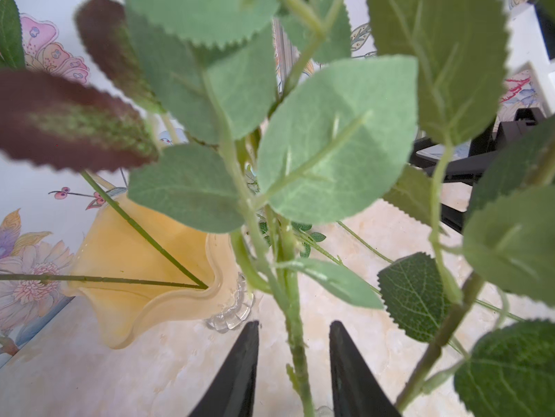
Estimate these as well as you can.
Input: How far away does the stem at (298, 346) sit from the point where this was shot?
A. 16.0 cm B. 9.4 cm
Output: B
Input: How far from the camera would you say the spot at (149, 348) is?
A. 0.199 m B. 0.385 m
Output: B
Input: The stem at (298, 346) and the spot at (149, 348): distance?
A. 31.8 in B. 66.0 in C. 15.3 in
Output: C
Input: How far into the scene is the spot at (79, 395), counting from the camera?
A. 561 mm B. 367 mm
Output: B
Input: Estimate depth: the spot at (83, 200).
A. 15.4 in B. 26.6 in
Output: A
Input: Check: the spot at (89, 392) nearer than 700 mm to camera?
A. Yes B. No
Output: A
